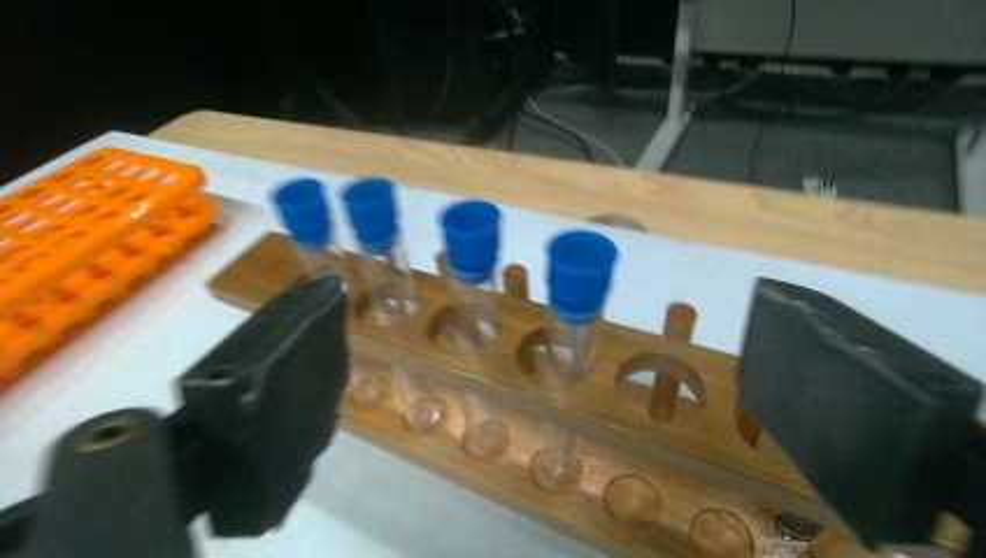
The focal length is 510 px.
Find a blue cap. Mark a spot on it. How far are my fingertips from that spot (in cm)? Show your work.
Where the fingertips would meet: at (531, 307), depth ≈ 11.2 cm
Blue cap: at (580, 249), depth ≈ 11.9 cm
Forward = object depth − fingertip depth = 11.9 − 11.2 = 0.7 cm
Right of the fingertips ≈ 1.2 cm
Down from the fingertips ≈ -1.3 cm
Total distance = √(forward² + right² + down²) = √(0.7² + 1.2² + (-1.3)²) = 1.9 cm
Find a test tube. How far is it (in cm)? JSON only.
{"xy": [470, 219], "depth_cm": 13.4}
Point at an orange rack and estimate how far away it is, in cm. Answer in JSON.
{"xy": [96, 224], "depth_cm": 31.1}
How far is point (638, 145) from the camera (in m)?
1.602
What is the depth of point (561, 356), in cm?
13.3
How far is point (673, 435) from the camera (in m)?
0.126
